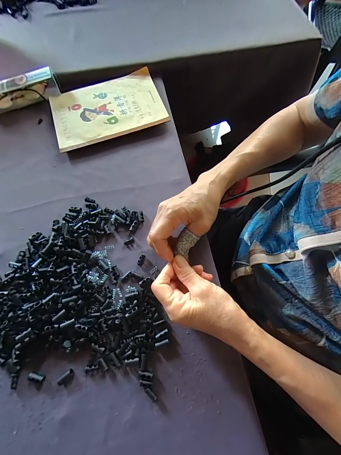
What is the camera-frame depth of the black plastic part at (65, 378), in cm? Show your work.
Opposite edges: (57, 385), (74, 371)
Physical span parallel to the image plane ≈ 2.7 cm
Apparent span = √((74 - 57)² + (385 - 371)²) = 22 px
Focal length ≈ 200 px
Depth = focal length · physical span / apparent span = 200 · 2.7 / 22 = 24.5 cm
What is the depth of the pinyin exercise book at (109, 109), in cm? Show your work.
Opposite edges: (54, 126), (158, 93)
Physical span parallel to the image plane ≈ 21.1 cm
Apparent span = √((158 - 54)² + (126 - 93)²) = 109 px
Depth = focal length · physical span / apparent span = 200 · 21.1 / 109 = 38.7 cm
